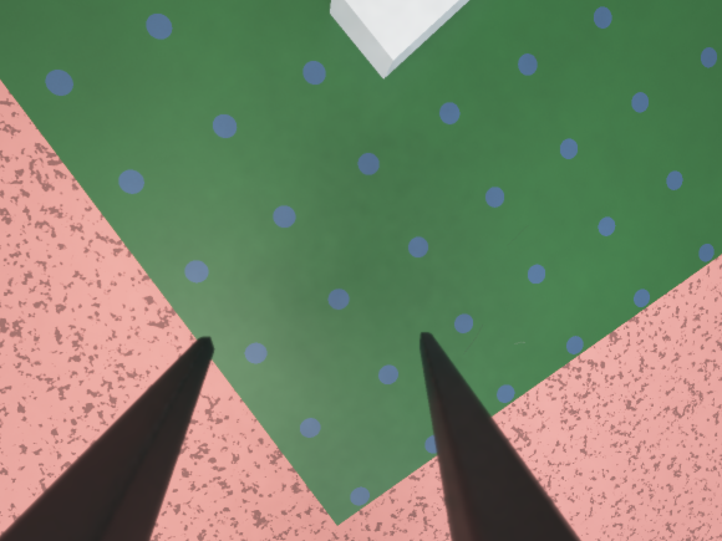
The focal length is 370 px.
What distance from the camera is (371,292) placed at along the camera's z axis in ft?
0.586

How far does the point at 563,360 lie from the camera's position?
0.649 ft

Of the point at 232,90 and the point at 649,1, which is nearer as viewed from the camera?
the point at 232,90

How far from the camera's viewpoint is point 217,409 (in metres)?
0.176

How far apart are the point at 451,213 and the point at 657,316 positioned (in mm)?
135

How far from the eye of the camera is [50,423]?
0.166m

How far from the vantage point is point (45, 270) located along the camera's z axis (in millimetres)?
159

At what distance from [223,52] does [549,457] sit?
258 mm

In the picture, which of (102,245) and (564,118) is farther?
(564,118)

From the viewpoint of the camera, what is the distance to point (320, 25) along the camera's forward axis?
0.532 ft

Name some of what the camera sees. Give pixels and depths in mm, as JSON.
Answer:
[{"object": "block", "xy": [400, 8], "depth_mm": 148}]

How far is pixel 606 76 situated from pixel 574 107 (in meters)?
0.023

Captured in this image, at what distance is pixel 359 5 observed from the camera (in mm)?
145

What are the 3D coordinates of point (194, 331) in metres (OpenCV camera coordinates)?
(-0.075, 0.028, 0.169)

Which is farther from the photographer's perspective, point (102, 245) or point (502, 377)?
point (502, 377)

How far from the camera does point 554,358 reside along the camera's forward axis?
19.7 cm

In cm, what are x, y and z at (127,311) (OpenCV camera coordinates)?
(-10.3, 1.8, 16.5)

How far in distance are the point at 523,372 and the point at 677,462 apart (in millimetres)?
119
